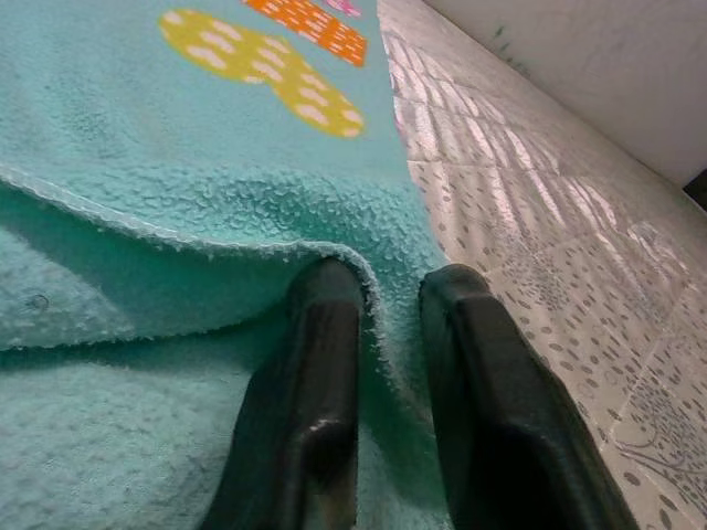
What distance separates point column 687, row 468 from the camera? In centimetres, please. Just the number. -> 21.1
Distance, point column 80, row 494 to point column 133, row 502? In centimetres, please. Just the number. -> 0.8
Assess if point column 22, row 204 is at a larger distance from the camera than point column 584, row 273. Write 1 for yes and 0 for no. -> 0
